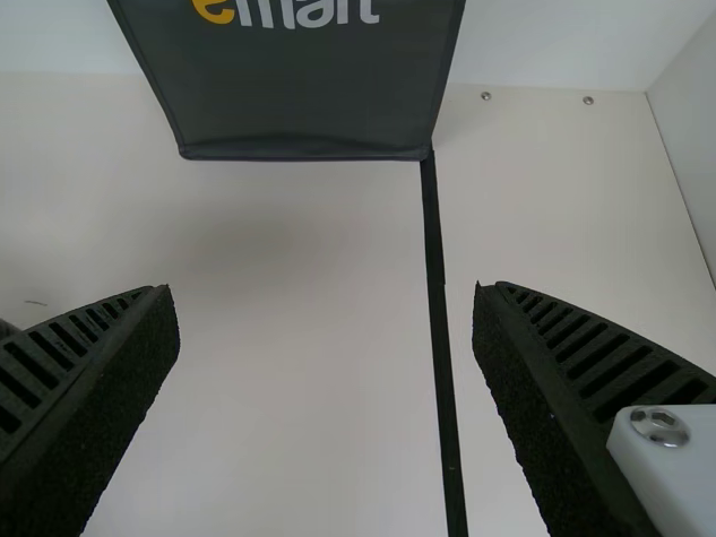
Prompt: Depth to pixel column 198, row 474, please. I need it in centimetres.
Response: 38.6

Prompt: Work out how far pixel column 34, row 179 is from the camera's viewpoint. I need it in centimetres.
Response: 50.6

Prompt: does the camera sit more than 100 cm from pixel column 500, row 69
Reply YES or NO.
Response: NO.

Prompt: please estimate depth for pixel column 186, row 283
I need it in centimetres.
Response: 46.1

